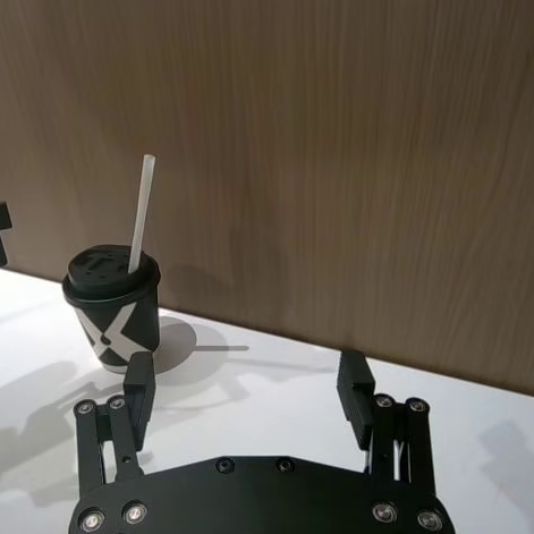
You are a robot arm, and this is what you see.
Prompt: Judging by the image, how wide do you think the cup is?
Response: 7.9 cm.

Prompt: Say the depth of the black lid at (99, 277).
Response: 39.1 cm.

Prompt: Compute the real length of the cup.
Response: 11.3 cm.

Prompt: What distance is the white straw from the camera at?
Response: 37.1 cm.

